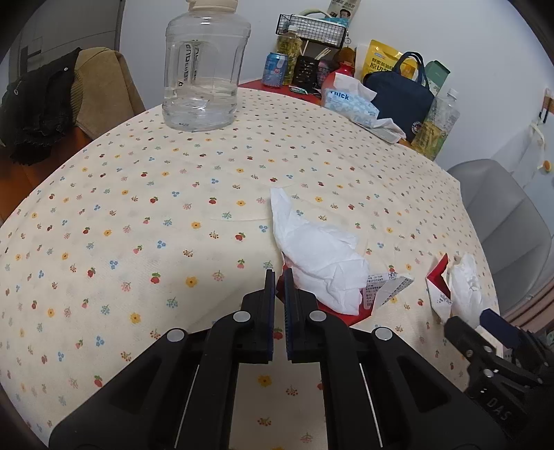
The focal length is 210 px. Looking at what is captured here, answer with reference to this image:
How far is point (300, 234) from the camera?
0.16 m

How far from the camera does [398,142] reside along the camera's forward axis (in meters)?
0.49

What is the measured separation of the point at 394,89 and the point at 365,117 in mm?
174

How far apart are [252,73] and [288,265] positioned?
997 mm

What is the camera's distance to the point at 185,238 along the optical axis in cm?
15.3

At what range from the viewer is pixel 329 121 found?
0.41 meters

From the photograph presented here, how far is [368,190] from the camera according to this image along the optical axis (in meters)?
0.26

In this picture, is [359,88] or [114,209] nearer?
[114,209]

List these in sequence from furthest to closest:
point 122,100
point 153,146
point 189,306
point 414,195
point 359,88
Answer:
point 359,88 → point 122,100 → point 414,195 → point 153,146 → point 189,306

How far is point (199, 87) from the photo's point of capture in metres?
0.23

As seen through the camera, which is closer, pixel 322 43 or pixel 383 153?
pixel 383 153

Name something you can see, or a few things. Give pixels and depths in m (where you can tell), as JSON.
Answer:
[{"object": "flower-dotted cream tablecloth", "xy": [138, 214], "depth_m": 0.156}, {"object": "crumpled white tissue", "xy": [318, 255], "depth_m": 0.148}, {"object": "cream cap", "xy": [213, 5]}]

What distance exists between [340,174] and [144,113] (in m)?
0.34

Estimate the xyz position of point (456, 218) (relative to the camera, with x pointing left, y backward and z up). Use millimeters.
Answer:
(-333, -291, 5)

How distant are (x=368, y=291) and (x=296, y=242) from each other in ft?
0.21

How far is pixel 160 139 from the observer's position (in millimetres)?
239

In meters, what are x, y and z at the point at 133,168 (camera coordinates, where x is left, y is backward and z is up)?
(0.159, -0.192, 0.059)

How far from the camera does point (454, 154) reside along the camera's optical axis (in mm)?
737
